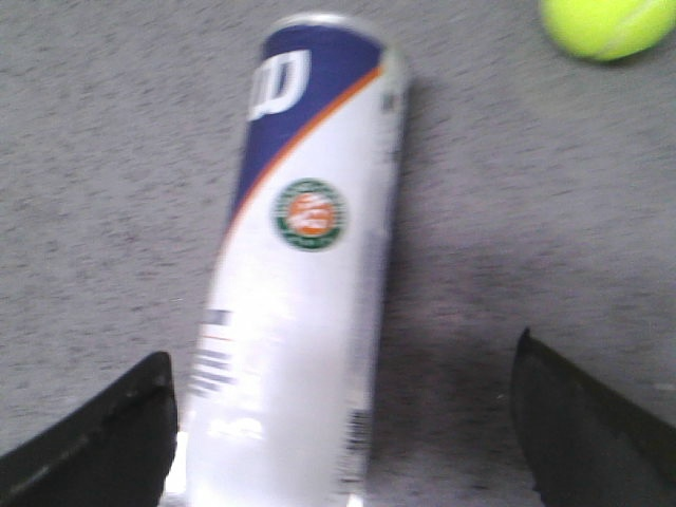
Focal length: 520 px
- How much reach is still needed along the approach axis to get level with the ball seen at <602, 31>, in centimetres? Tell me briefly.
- 18.7 centimeters more.
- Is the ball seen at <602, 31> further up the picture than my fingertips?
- Yes.
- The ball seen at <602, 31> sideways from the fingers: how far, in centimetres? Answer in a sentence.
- My estimate is 13.0 centimeters to the right.
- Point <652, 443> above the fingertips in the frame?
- No.
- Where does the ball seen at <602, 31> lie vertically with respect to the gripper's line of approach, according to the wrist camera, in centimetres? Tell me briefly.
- Looks like 7.7 centimeters up.
